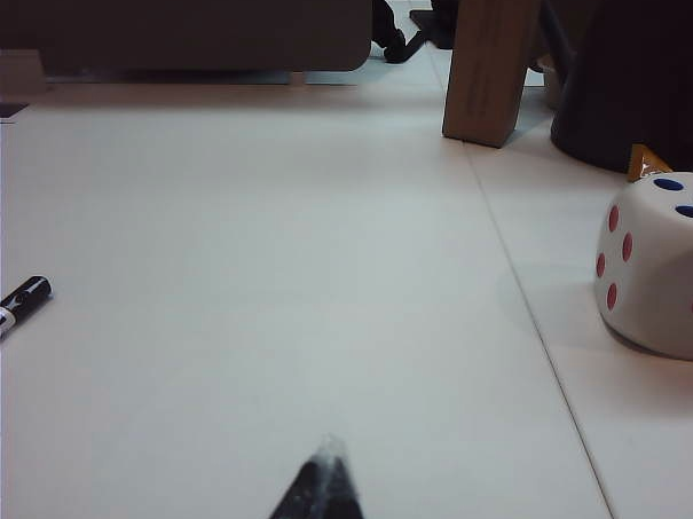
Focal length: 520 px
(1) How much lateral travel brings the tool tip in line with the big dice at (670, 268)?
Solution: right: 15.7 cm
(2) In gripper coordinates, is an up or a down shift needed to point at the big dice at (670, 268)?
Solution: down
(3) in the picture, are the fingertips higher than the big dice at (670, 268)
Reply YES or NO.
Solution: NO
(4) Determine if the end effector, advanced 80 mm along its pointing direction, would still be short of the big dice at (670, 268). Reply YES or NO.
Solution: YES
